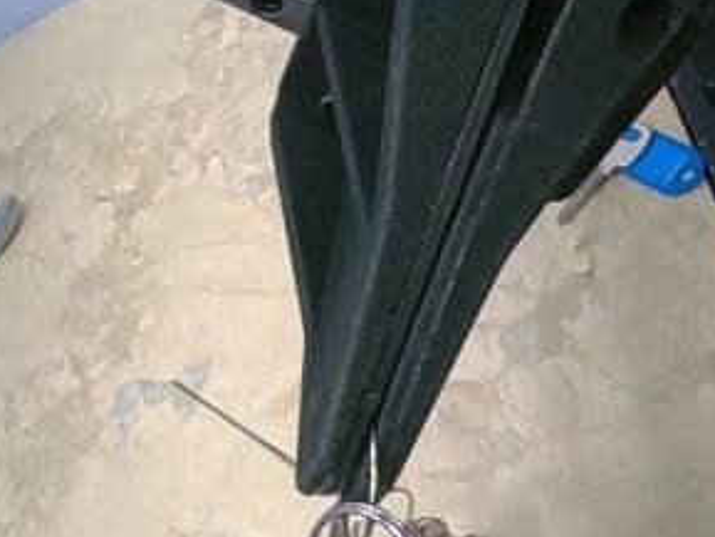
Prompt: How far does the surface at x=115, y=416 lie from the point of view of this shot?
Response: 511 millimetres

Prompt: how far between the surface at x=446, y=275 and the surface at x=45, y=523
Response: 401 millimetres

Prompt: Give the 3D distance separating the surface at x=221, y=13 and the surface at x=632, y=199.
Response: 317 millimetres

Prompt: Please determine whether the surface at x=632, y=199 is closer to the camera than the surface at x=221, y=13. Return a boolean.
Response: True

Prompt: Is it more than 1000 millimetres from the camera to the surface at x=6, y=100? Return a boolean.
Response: False

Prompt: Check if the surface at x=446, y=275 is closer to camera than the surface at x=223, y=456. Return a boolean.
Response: True

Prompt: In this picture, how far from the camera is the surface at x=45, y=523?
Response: 498 millimetres

